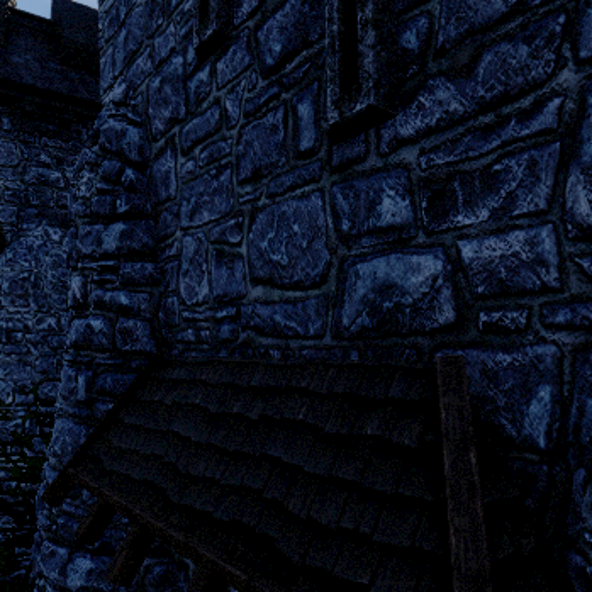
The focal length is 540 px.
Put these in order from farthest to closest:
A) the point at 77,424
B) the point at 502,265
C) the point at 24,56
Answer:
the point at 24,56 > the point at 77,424 > the point at 502,265

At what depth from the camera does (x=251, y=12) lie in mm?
5228

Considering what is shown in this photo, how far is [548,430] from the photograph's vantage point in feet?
8.54

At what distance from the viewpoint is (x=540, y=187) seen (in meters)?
2.73

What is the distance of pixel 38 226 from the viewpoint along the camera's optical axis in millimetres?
17703

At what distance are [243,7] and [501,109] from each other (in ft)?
10.7

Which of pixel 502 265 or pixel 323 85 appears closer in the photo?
pixel 502 265

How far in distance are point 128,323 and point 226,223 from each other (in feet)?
7.26

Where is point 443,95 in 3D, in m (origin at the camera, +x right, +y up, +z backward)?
(0.90, 1.19, -3.31)

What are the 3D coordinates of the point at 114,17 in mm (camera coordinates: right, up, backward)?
(-2416, 3773, -8359)

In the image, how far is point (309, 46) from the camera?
176 inches

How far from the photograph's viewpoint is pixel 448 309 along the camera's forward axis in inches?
126

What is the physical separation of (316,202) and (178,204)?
103 inches

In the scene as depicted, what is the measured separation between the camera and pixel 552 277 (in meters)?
2.64

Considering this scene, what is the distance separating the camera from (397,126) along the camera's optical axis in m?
3.63

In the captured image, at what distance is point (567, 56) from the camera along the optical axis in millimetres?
2654

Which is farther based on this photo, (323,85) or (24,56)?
(24,56)

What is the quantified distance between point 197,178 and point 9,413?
12.9m

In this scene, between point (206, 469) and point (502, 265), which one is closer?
point (502, 265)

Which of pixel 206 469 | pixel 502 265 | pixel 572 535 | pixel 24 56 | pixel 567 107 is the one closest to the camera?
pixel 572 535

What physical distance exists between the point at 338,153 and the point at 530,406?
2345 mm

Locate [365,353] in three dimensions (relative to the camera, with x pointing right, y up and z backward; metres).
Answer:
(0.51, -0.42, -3.80)

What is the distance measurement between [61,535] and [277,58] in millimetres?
6195
